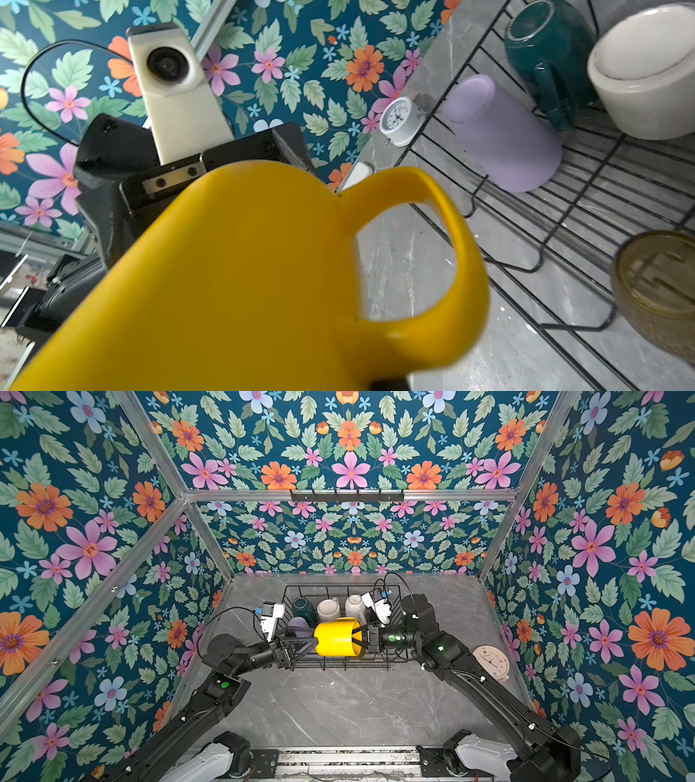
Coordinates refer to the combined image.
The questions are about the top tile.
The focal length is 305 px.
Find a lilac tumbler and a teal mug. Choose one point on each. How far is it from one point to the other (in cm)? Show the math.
Lilac tumbler: at (502, 136), depth ≈ 31.1 cm
Teal mug: at (548, 45), depth ≈ 30.8 cm
Difference in the image plane ≈ 9.6 cm
Depth difference = 31.1 - 30.8 = 0.3 cm
Distance = sqrt(difference in the image plane^2 + depth difference^2) = sqrt(9.6^2 + 0.3^2) = 9.6 cm
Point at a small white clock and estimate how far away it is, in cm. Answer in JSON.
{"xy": [397, 119], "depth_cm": 60.1}
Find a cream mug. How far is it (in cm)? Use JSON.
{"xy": [666, 69], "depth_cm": 23.7}
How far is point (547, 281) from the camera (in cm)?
33.3
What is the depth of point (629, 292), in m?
0.188
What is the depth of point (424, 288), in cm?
44.3
